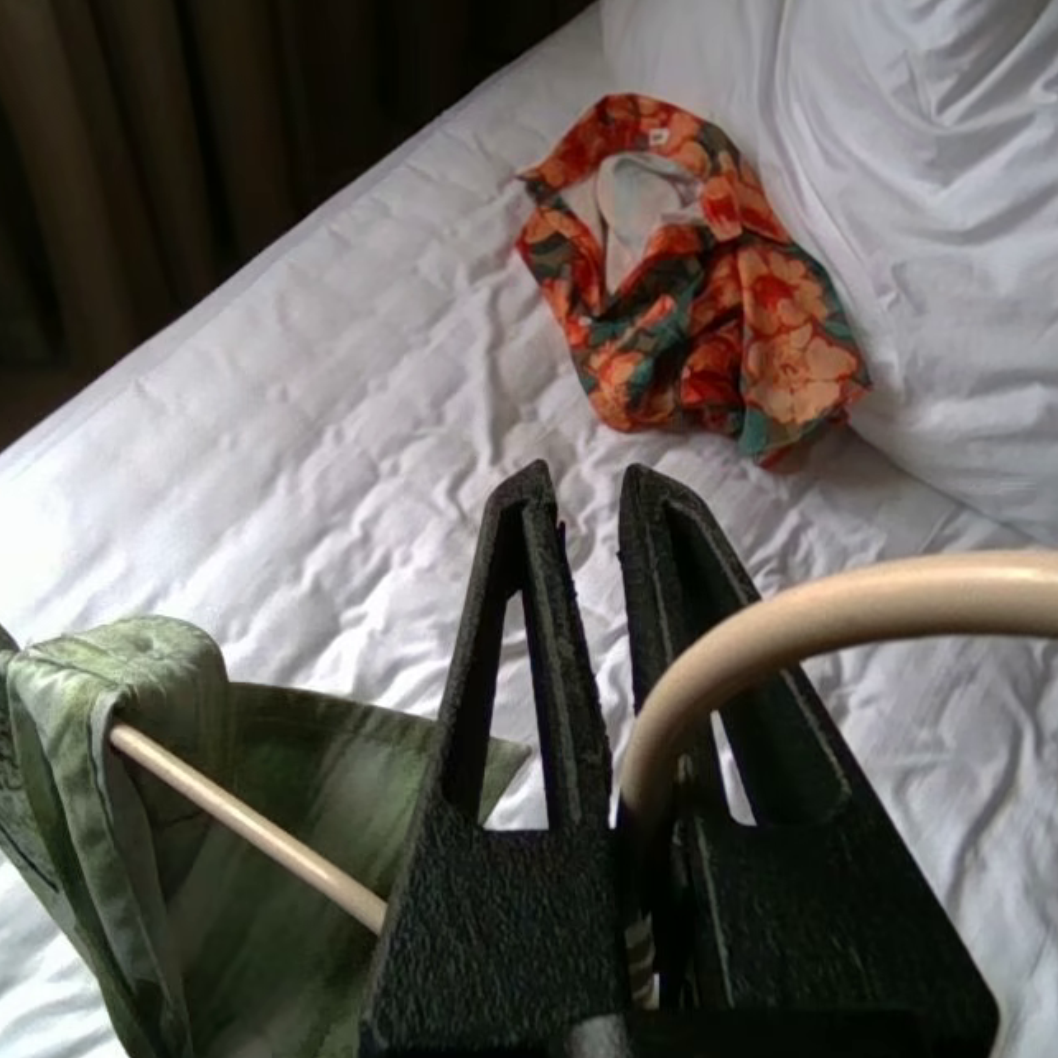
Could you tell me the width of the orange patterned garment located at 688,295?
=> Around 22.3 cm across.
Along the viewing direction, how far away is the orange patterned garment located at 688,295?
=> Somewhere near 92.8 cm.
